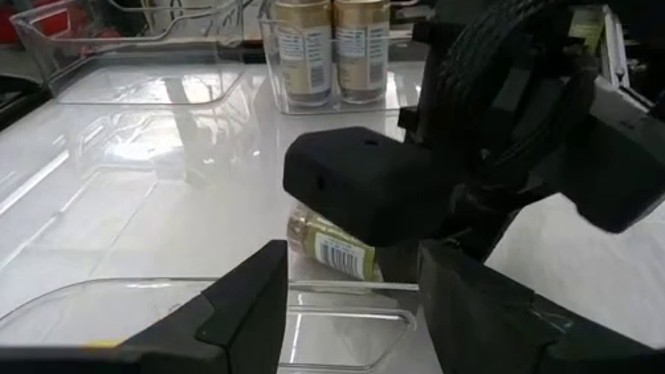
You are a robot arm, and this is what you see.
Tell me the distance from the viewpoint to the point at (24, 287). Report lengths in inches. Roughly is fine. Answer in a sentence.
Along the camera's viewing axis, the point at (24, 287) is 11 inches out.
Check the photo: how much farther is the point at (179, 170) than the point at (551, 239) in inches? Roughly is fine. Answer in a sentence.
The point at (179, 170) is more remote from the camera than the point at (551, 239) by 4 inches.
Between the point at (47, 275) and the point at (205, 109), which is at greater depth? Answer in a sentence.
Between the point at (47, 275) and the point at (205, 109), the more distant from the lens is the point at (205, 109).
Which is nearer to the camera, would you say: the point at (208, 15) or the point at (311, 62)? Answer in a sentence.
Of the point at (208, 15) and the point at (311, 62), the shallower in depth is the point at (311, 62).
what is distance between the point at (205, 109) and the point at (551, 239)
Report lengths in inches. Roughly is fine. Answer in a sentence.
Measured in 3D, the distance from the point at (205, 109) to the point at (551, 239) is 15 inches.
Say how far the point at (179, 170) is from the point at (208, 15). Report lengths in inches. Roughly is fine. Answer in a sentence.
The point at (179, 170) and the point at (208, 15) sit about 15 inches from each other.
